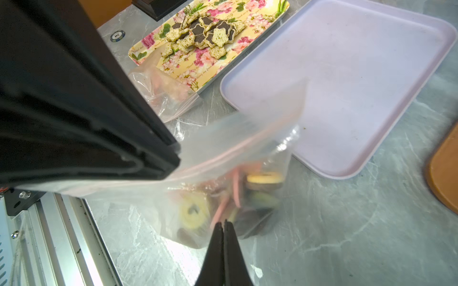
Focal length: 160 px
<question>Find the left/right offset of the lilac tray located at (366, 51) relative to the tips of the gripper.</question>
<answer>225 millimeters right.</answer>
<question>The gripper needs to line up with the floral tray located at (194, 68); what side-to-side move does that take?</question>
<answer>59 millimeters left.</answer>
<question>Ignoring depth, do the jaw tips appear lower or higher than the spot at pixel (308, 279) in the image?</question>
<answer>Higher.</answer>
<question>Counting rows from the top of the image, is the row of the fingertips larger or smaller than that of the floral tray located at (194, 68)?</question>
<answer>Larger.</answer>
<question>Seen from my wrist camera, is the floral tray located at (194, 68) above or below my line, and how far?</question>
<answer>65 millimeters up.</answer>
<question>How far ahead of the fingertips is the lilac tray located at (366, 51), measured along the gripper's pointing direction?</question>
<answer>226 millimeters.</answer>
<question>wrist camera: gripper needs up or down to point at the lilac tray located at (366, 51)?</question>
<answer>Up.</answer>
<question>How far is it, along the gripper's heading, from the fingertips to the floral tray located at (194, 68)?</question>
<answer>268 millimeters.</answer>
